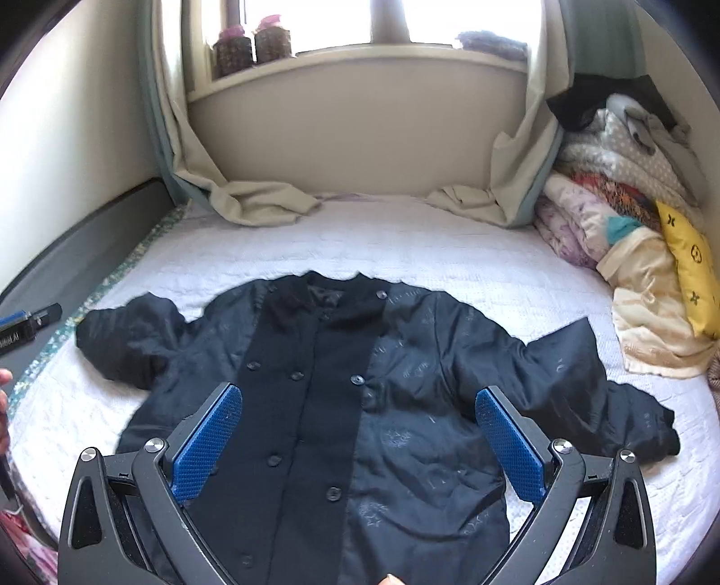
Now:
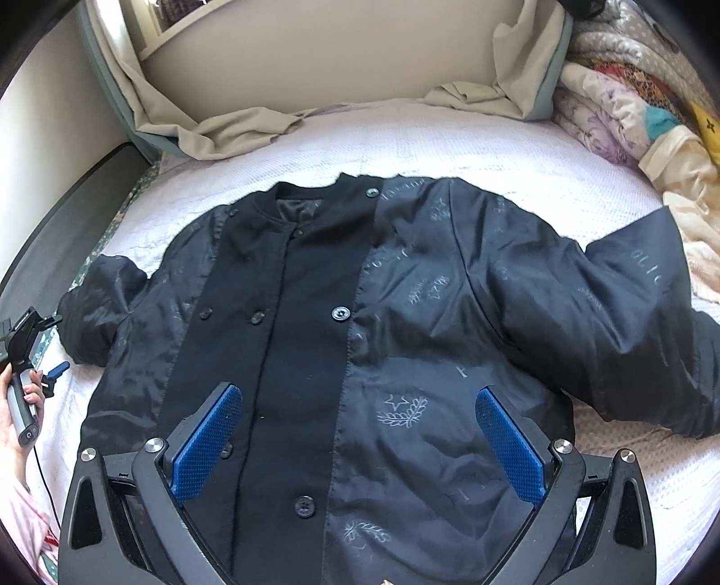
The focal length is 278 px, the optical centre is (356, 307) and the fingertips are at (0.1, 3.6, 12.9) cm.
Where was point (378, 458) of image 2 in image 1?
[382, 465]
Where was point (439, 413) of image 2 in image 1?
[418, 441]
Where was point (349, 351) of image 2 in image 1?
[362, 404]
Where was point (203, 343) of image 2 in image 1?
[252, 387]
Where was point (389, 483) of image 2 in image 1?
[388, 478]
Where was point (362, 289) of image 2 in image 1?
[372, 365]
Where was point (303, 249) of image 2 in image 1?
[329, 331]
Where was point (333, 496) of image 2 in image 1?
[353, 487]
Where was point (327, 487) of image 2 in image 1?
[349, 482]
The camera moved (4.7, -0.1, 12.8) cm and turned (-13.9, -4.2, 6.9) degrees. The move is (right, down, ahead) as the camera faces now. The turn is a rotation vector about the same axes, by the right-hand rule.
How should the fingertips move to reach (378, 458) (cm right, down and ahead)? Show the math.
Same point in image 1: (382, 465)
Lens distortion: too large to triangulate
Estimated depth ~ 15.1 cm
Right of the camera ~ 1.3 cm
Down from the camera ~ 9.2 cm
Offset = (right, down, depth) - fingertips = (1.3, 9.2, 15.1) - (0.1, 3.6, 12.9) = (1.2, 5.6, 2.2) cm
Between the fingers? no
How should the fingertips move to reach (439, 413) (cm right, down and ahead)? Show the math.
Same point in image 1: (418, 441)
Lens distortion: too large to triangulate
Estimated depth ~ 15.9 cm
Right of the camera ~ 5.2 cm
Down from the camera ~ 6.6 cm
Offset = (right, down, depth) - fingertips = (5.2, 6.6, 15.9) - (0.1, 3.6, 12.9) = (5.1, 3.0, 3.0) cm
Between the fingers? no
